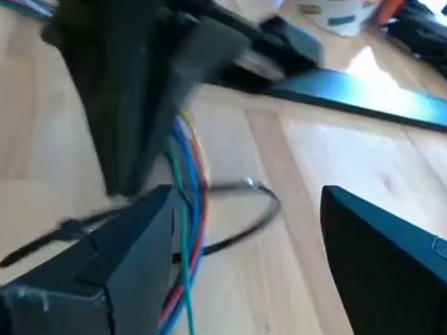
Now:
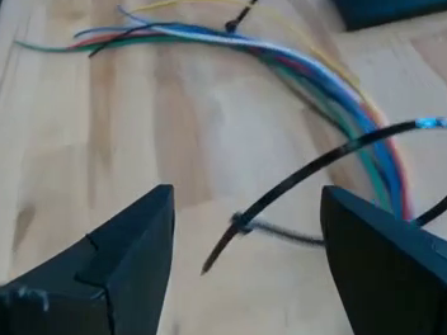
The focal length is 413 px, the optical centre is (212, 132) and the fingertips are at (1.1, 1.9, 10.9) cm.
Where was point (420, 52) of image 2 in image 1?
[248, 120]
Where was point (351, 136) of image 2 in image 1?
[174, 166]
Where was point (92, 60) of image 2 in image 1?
out of view
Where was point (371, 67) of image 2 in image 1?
[208, 116]
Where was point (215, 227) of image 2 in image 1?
[26, 218]
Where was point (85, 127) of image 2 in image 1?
out of view
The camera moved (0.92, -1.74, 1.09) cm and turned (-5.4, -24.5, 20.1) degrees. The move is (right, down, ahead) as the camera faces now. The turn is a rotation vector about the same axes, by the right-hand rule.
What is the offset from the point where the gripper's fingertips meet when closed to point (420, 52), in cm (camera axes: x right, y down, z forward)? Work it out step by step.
Same point in image 1: (248, 120)
Lens distortion: small
With the camera's turn undone = (248, 120) rotated by (5.4, 24.5, -20.1) degrees = (427, 29)
Shift in y = 29 - 52 = -23 px
Pixels from centre = 29 - 132 = -103 px
Depth = (focal length * move down - pixels from centre * move ahead) / shift = (413 * (-1.74) - (-103) * 1.09) / (-23) = (-718.62 - (-112.27)) / (-23) = -606.35 / (-23) = 26.4 cm
Right of the camera = (x - centre x) * depth / focal length = (420 - 212) * 26.4 / 413 = 13.3 cm
Down from the camera = (y - centre y) * depth / focal length = (52 - 132) * 26.4 / 413 = -5.1 cm
Offset = (right, down, depth) - fingertips = (13.3, -5.1, 26.4) - (1.1, 1.9, 10.9) = (12.2, -7.0, 15.5) cm
Between the fingers? no
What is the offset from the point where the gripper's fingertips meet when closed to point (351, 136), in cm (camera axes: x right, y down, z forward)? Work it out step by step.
Same point in image 1: (174, 166)
Lens distortion: small
With the camera's turn undone = (174, 166) rotated by (5.4, 24.5, -20.1) degrees = (360, 107)
Shift in y = 107 - 136 = -29 px
Pixels from centre = 107 - 132 = -25 px
Depth = (focal length * move down - pixels from centre * move ahead) / shift = (413 * (-1.74) - (-25) * 1.09) / (-29) = (-718.62 - (-27.25)) / (-29) = -691.37 / (-29) = 23.8 cm
Right of the camera = (x - centre x) * depth / focal length = (351 - 212) * 23.8 / 413 = 8.0 cm
Down from the camera = (y - centre y) * depth / focal length = (136 - 132) * 23.8 / 413 = 0.2 cm
Offset = (right, down, depth) - fingertips = (8.0, 0.2, 23.8) - (1.1, 1.9, 10.9) = (6.9, -1.7, 12.9) cm
Between the fingers? no
